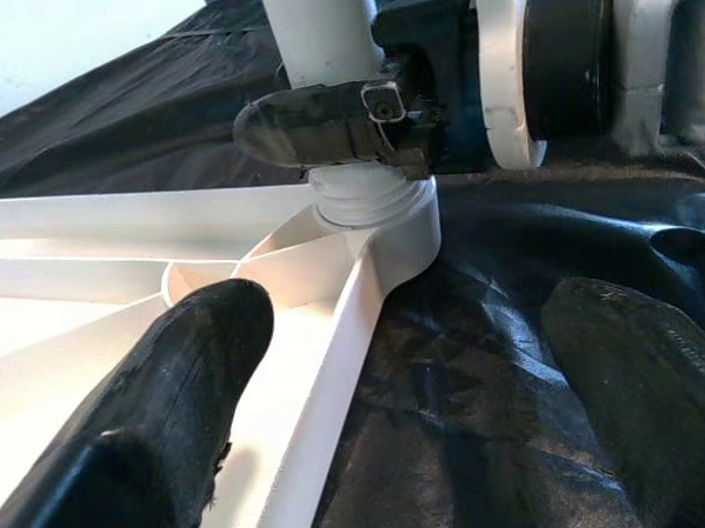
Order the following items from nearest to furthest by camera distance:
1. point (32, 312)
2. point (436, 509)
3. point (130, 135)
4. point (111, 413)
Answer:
point (111, 413) < point (436, 509) < point (32, 312) < point (130, 135)

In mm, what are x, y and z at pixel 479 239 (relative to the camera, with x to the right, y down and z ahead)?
(58, -11, 218)

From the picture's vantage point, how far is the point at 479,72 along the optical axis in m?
0.139

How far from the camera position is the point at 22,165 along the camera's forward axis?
1.376 ft

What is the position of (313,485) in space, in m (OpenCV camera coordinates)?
(-0.011, 0.062, 0.134)

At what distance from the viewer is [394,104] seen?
0.141m

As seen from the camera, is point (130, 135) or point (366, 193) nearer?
point (366, 193)

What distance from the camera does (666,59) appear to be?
0.118 m

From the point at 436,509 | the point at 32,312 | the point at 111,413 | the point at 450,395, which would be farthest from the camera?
the point at 32,312

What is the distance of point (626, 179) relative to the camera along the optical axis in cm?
22.2

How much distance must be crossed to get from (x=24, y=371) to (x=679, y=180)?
11.52 inches

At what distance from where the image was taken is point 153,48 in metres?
0.629

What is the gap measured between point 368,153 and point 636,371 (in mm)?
111

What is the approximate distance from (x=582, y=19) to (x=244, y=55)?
1.362 ft

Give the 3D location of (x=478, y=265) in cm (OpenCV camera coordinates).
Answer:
(5.5, 0.1, 20.6)

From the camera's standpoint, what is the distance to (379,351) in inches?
7.22

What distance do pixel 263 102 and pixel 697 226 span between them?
0.180m

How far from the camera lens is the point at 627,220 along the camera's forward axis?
20.4 centimetres

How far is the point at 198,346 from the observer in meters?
0.072

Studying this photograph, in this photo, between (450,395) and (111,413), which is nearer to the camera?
(111,413)

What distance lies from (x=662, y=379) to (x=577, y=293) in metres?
0.025

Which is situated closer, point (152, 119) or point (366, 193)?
point (366, 193)

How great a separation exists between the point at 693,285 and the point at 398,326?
4.36 inches
